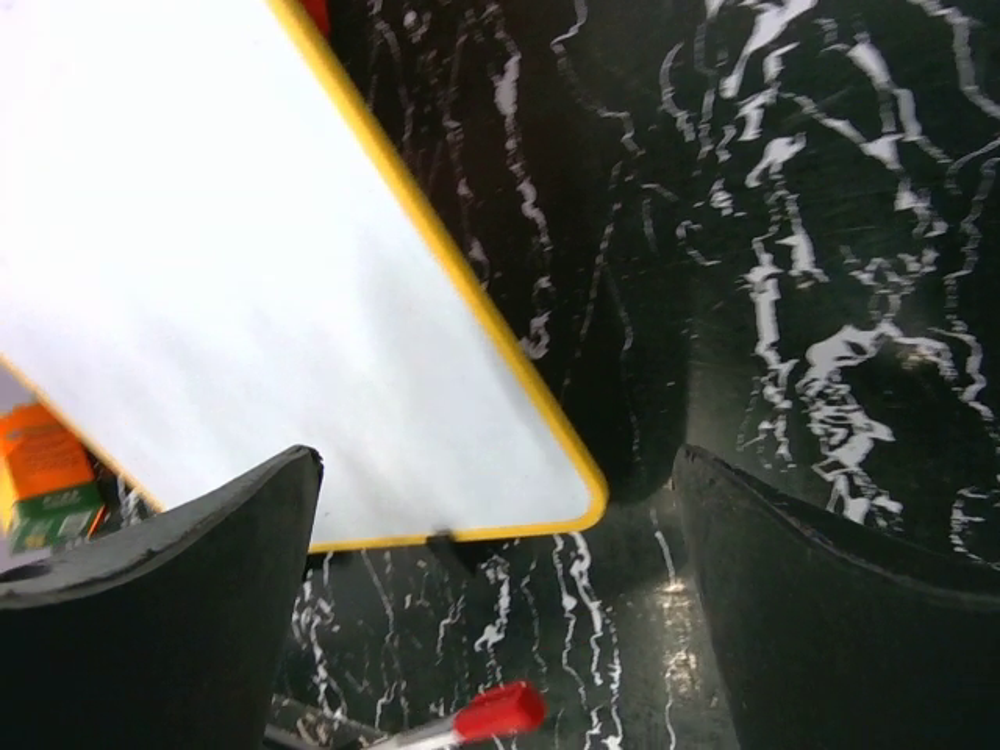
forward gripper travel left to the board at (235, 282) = 110 millimeters
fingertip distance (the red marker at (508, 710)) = 110 millimeters
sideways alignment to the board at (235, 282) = left: 108 millimeters
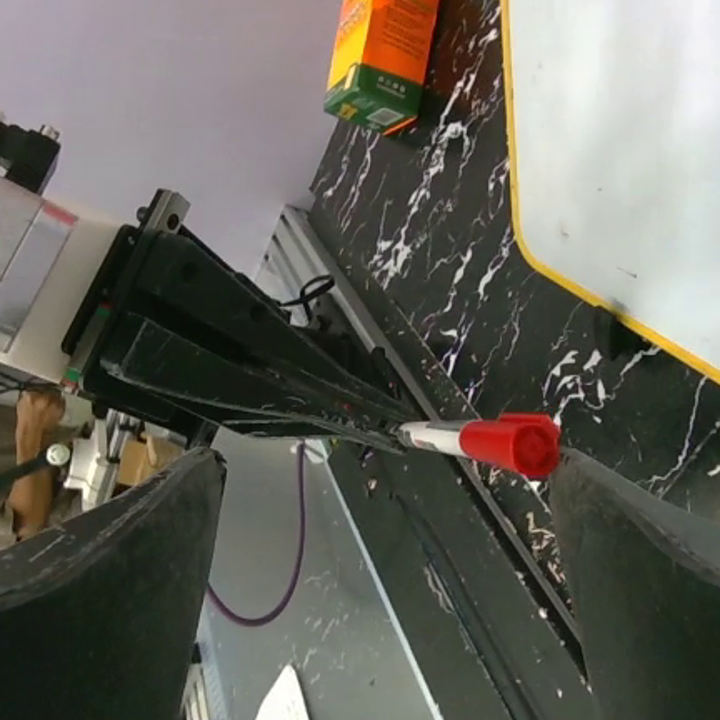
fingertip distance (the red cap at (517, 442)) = 30 millimeters
